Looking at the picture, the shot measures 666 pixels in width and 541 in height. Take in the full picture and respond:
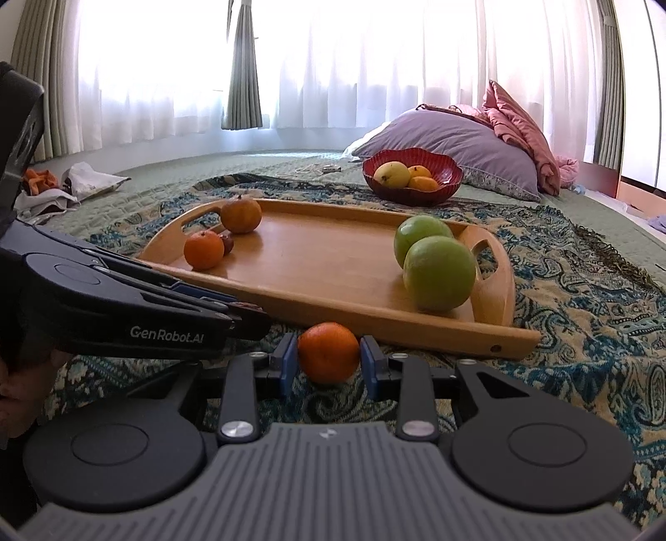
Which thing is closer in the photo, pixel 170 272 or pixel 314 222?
pixel 170 272

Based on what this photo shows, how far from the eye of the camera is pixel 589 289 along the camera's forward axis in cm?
26.4

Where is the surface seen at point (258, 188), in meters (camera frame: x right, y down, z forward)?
(-0.160, -0.173, 0.665)

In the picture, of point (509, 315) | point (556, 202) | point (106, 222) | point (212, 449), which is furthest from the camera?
point (556, 202)

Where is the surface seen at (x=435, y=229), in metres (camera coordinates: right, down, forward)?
(0.092, -0.032, 0.262)

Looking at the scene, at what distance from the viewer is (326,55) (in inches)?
60.47

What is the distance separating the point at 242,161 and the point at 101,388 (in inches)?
49.87

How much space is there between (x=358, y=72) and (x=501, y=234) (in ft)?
5.055

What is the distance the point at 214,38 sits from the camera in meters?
1.470

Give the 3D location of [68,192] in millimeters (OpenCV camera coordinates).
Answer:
(-800, -225, 674)

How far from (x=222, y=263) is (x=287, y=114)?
1.749 metres

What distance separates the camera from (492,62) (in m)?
1.245

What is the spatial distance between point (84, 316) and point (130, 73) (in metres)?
1.517

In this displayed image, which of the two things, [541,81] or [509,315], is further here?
[541,81]

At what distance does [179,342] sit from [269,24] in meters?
2.113

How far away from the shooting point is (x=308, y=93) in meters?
1.675

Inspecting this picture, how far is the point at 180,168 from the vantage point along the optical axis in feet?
3.679

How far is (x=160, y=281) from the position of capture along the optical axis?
173 mm

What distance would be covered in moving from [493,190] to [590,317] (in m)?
0.730

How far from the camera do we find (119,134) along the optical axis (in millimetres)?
1030

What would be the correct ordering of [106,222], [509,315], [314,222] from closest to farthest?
1. [509,315]
2. [314,222]
3. [106,222]

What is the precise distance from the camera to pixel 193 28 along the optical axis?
1.267 meters

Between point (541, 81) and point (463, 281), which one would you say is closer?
point (463, 281)
